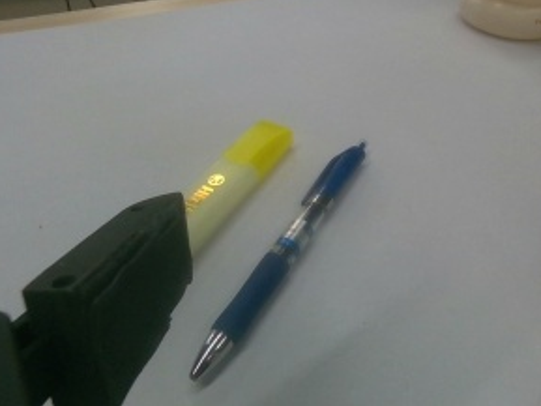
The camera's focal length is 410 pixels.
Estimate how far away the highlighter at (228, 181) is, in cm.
20.1
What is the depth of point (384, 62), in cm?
32.8
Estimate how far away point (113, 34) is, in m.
0.339
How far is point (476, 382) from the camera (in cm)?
14.6
